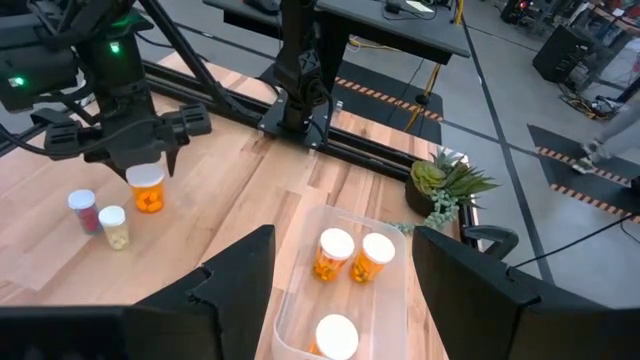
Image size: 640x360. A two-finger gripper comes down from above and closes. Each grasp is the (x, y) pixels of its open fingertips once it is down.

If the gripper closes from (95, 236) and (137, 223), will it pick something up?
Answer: Yes

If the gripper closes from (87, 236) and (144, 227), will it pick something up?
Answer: Yes

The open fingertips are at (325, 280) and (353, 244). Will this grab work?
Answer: No

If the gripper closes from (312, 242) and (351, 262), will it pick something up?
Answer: Yes

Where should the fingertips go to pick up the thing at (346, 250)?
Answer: [[309, 243], [353, 266]]

